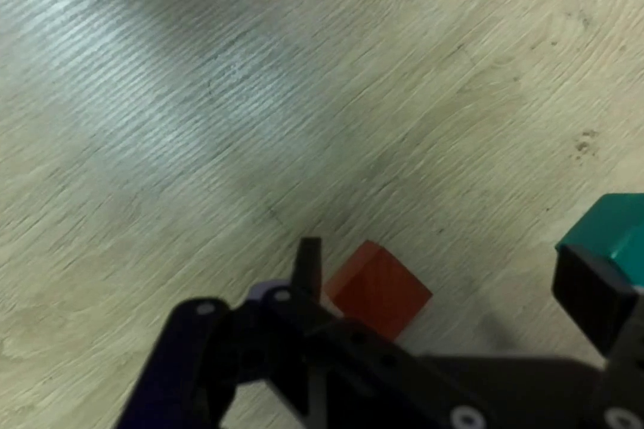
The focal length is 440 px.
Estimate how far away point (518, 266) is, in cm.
28.0
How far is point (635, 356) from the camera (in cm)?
8.8
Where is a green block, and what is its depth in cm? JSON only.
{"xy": [634, 228], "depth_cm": 24.0}
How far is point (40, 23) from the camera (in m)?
0.231
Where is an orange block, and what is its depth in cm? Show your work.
Location: (375, 291)
Edges: (345, 263), (409, 322)
Size in the image = sqrt((409 - 345)^2 + (322 - 263)^2) = 87 px
True size: about 4.8 cm
Depth = focal length * true size / size in the image = 440 * 4.8 / 87 = 24.3 cm
